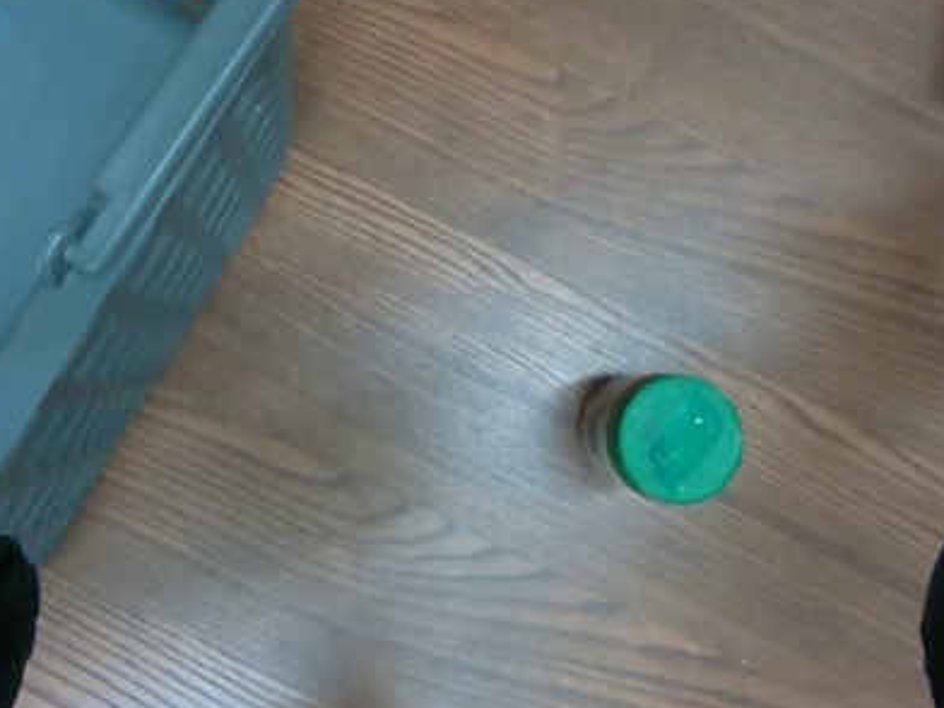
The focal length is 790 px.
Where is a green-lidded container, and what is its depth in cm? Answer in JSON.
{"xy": [658, 420], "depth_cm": 39.4}
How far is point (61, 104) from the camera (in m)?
0.47
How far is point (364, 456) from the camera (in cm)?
46.3
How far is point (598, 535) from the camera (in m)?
0.47
